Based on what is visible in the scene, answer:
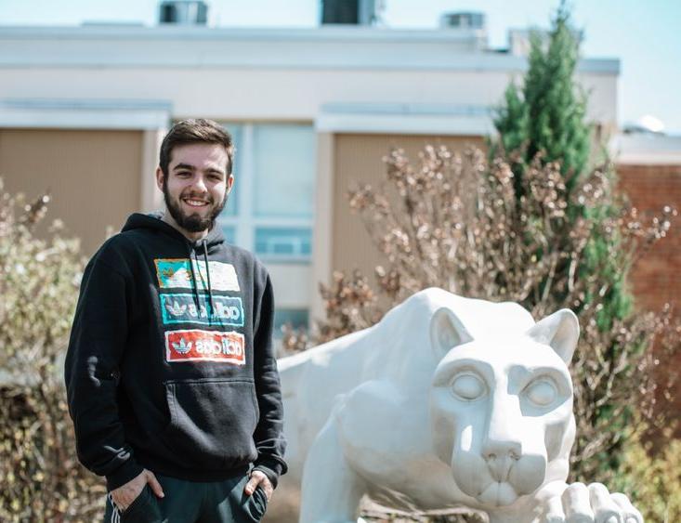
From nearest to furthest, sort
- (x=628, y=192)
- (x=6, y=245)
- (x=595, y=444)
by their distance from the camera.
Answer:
(x=595, y=444) → (x=6, y=245) → (x=628, y=192)

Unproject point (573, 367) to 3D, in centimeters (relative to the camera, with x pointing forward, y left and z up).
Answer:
(642, -139, -63)

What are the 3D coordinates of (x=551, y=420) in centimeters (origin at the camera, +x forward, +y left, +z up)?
(338, -66, -50)

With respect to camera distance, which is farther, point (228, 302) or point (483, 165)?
point (483, 165)

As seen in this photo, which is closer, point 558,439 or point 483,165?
point 558,439

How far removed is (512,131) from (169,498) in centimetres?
639

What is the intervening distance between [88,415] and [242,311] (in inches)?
22.6

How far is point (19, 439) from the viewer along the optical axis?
794 cm

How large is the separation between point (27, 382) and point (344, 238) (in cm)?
556

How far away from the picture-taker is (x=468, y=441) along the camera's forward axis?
3271mm

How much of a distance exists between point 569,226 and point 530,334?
12.9 feet

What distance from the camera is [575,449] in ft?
21.9

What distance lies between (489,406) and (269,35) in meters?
11.4

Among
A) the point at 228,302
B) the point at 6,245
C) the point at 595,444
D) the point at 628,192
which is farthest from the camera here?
the point at 628,192

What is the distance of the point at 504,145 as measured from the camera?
28.3 feet

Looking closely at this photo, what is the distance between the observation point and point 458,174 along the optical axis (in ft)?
23.9

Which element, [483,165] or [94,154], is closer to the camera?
[483,165]

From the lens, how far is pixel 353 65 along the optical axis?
13.1 meters

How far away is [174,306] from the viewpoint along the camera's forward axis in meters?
2.99

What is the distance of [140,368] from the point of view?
9.62 feet

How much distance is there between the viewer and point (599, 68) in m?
12.9

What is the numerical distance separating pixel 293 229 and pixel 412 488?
953 cm

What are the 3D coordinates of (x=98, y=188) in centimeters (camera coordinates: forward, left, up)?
(1298, 292, 88)
